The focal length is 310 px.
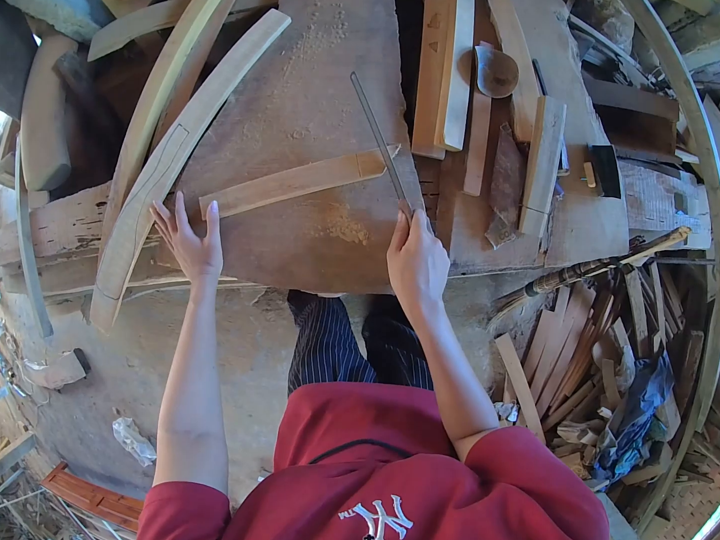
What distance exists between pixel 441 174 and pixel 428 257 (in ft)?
0.521

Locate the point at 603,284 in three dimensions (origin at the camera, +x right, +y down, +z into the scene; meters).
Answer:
(1.463, 0.080, 1.413)

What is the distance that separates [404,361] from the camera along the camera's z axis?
59.8 centimetres

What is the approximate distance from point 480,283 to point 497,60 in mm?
1082

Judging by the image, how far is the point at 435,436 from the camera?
1.326 feet

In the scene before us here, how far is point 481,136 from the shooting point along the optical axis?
40.6 centimetres

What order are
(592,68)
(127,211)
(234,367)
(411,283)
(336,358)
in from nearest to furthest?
(411,283) < (127,211) < (336,358) < (592,68) < (234,367)

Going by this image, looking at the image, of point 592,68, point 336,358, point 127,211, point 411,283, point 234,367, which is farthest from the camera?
point 234,367

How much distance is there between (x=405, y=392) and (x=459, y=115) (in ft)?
1.468

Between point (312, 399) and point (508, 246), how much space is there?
0.409 meters

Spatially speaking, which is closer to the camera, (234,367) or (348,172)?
(348,172)

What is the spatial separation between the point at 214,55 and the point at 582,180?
72.8 centimetres

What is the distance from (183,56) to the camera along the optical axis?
0.395 meters

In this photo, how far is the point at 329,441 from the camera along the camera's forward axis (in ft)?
1.371

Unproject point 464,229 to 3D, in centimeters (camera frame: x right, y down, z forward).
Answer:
(15.9, -6.2, 44.4)

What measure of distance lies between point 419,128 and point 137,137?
1.570 ft

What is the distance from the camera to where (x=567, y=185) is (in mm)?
428

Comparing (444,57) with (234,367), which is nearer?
(444,57)

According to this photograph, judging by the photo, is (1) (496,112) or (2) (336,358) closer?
(1) (496,112)

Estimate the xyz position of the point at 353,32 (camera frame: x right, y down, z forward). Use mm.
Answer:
(-6, -390, 393)

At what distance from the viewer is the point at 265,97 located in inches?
16.12

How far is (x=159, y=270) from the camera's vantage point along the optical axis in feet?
1.968

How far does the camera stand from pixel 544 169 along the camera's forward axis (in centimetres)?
37.9
